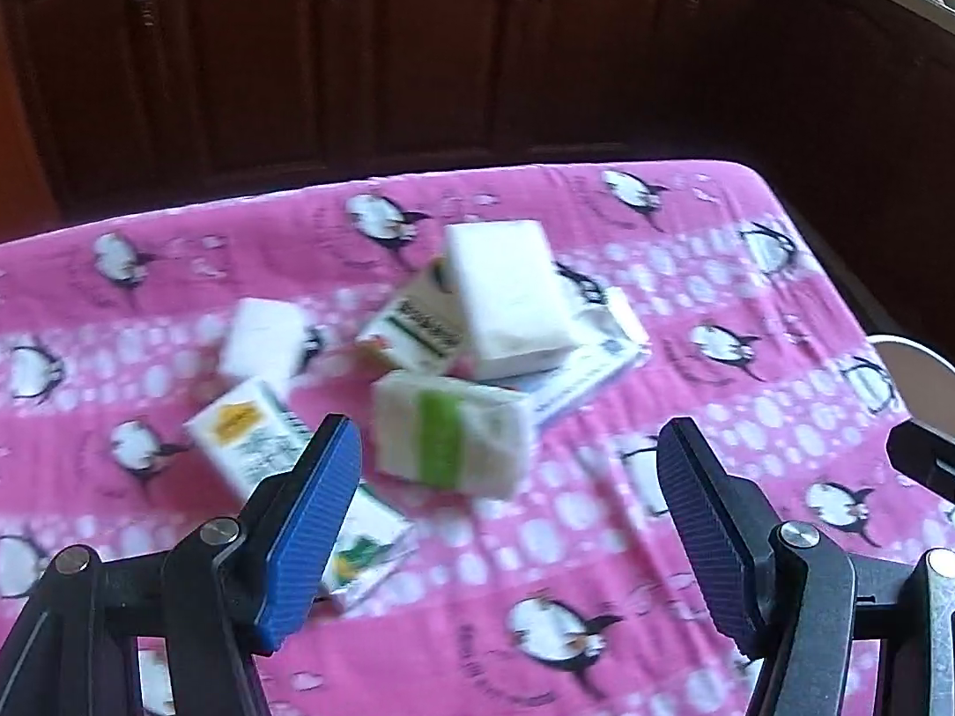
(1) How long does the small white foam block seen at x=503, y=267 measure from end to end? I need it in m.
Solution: About 0.091 m.
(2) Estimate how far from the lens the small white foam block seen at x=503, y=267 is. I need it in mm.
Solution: It's roughly 309 mm from the lens.
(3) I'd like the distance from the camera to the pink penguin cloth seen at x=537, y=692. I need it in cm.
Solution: 19.6 cm.
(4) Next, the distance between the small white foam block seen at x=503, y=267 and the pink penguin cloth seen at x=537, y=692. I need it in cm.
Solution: Looks like 22.5 cm.
